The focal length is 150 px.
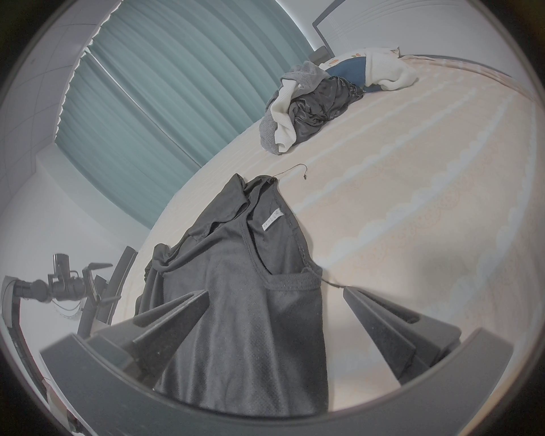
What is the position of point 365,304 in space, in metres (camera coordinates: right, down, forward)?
(0.052, 0.047, 0.066)

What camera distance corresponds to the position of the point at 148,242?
2.581 feet

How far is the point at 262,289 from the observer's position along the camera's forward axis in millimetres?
131

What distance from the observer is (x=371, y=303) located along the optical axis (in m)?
0.064

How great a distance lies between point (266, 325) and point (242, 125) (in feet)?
5.435

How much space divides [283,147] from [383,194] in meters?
0.220

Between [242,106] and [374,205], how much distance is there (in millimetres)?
1599

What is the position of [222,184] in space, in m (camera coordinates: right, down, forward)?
(-0.146, -0.100, 0.421)

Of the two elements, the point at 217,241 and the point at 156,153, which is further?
the point at 156,153

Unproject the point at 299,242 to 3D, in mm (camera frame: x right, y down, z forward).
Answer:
(26, 23, 135)

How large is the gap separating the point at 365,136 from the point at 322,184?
4.37 inches

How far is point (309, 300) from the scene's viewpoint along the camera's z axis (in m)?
0.097

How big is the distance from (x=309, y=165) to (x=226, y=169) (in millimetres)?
395

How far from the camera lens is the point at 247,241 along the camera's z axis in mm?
188

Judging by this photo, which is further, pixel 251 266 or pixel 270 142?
pixel 270 142

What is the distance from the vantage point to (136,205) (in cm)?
179.8

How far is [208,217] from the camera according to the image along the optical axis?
0.937ft

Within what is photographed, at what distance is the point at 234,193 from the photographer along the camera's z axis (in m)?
0.275

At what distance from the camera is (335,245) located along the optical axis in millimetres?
118

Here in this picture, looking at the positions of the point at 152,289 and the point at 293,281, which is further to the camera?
the point at 152,289

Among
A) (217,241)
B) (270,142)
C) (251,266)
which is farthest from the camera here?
(270,142)

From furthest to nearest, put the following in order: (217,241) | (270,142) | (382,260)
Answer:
(270,142) > (217,241) > (382,260)

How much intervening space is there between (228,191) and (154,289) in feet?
0.972
